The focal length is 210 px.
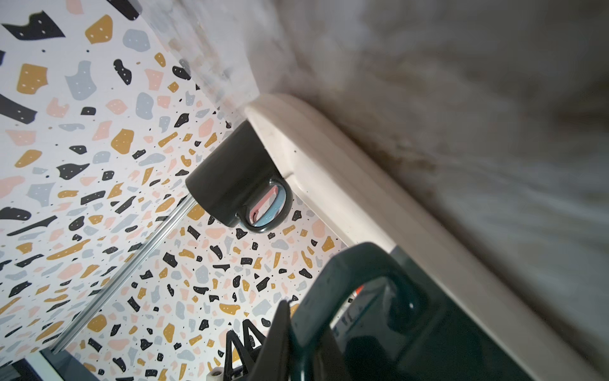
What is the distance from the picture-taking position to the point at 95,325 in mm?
772

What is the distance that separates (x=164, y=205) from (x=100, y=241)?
0.582 ft

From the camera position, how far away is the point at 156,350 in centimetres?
77.5

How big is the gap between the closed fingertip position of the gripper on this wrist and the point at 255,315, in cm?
80.5

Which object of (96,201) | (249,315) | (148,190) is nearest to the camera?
(96,201)

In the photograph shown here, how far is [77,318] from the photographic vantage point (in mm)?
743

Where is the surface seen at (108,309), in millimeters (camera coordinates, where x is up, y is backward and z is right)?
(-410, -777, -695)

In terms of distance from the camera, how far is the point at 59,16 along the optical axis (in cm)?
25.2

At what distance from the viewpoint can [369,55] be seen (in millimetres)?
40

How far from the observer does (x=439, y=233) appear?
0.060 metres

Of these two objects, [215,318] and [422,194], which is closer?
[422,194]

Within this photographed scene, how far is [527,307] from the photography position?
6.2 cm

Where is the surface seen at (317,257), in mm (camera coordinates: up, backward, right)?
(-239, -789, 65)

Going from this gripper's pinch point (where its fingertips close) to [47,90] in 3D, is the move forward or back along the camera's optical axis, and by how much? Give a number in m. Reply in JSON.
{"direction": "forward", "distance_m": 0.194}

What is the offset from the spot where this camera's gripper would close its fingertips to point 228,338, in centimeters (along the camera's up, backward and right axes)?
(-22.5, -32.6, -13.9)

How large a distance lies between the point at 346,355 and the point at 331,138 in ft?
0.239

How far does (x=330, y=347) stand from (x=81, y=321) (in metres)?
1.100

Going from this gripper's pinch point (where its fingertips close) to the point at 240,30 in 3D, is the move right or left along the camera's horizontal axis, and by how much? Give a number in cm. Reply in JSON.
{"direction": "left", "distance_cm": 2.0}

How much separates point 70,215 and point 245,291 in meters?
0.536

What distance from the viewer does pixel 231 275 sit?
0.793 meters

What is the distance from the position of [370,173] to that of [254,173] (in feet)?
0.639

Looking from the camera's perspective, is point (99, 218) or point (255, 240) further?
point (255, 240)

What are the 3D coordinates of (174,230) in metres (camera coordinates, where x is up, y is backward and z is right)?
(-0.147, -0.800, -0.469)

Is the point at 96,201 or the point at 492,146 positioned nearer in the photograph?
the point at 492,146

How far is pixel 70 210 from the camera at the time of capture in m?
0.442

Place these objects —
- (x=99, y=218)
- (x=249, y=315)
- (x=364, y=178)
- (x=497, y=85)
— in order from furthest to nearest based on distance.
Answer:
(x=249, y=315)
(x=99, y=218)
(x=364, y=178)
(x=497, y=85)

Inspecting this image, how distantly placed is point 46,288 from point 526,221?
88.3 cm
